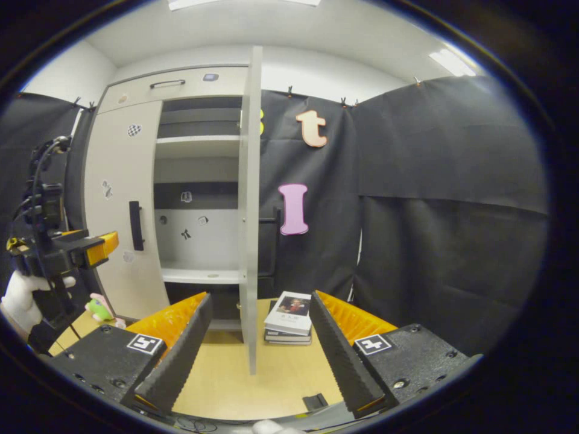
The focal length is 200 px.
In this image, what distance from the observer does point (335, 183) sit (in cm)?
76.8

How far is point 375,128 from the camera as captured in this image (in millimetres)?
645

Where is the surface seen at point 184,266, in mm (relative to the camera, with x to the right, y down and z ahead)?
(-278, 154, 446)

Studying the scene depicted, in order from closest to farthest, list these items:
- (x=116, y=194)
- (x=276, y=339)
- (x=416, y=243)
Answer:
1. (x=116, y=194)
2. (x=276, y=339)
3. (x=416, y=243)

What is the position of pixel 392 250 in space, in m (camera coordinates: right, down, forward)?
(0.412, 0.142, 0.669)

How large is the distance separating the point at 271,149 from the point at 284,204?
0.228 m

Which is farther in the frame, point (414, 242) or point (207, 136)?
point (414, 242)

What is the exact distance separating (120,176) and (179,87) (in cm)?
24.2

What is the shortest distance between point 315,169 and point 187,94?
54.3 centimetres

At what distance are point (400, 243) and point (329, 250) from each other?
30.9 centimetres

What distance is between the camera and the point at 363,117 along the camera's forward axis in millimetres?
680

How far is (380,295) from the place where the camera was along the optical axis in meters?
0.714

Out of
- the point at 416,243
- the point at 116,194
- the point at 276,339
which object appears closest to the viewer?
the point at 116,194

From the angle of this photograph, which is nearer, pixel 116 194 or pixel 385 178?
pixel 116 194

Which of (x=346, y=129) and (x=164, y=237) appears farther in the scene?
(x=346, y=129)

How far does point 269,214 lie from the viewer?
0.663 metres

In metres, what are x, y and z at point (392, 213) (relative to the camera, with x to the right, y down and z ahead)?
(0.396, -0.016, 0.663)

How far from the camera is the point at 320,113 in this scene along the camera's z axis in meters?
0.696

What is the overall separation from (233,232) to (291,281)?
0.374 meters

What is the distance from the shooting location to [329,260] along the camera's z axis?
820 millimetres

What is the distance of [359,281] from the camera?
2.744ft

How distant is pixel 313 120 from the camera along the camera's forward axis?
0.692 metres

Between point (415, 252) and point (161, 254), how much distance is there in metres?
0.853
